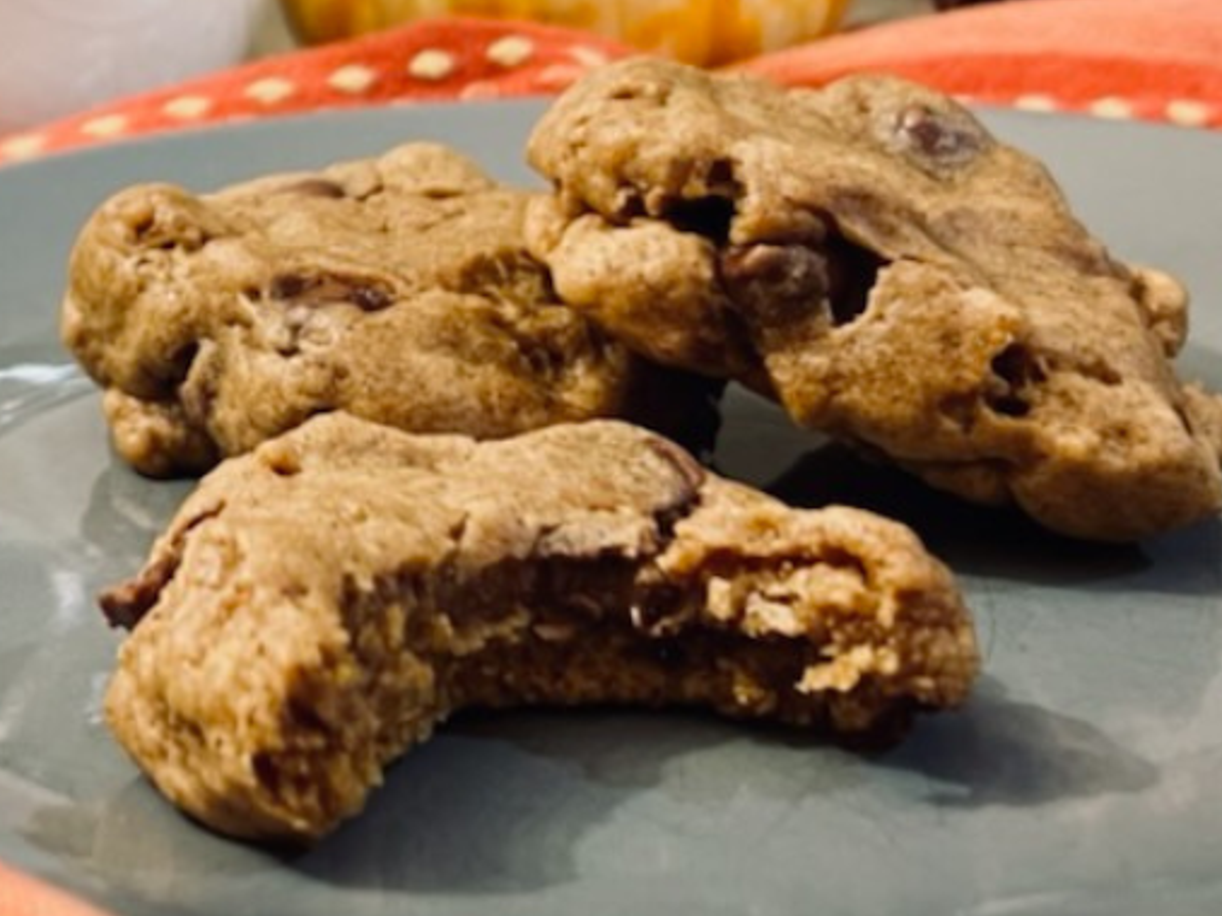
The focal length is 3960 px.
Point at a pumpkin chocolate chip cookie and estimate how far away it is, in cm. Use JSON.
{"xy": [495, 608], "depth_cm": 31.8}
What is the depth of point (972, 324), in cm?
33.6
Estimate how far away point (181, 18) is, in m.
0.504
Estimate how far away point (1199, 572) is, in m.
0.336
